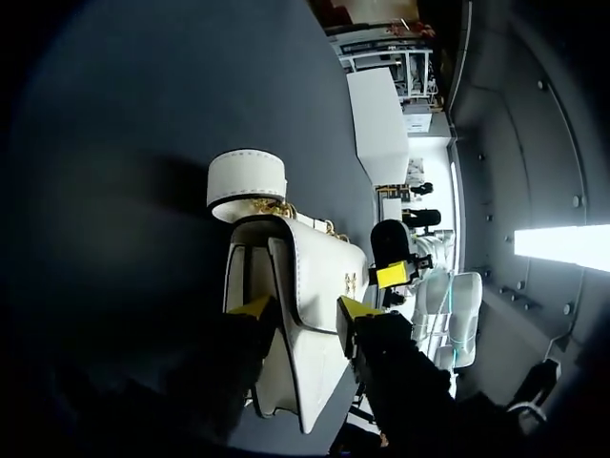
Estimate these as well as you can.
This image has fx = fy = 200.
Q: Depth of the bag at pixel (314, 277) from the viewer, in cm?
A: 11.5 cm.
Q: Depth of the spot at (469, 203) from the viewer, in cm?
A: 374.1 cm.
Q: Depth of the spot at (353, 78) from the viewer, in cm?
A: 51.8 cm.
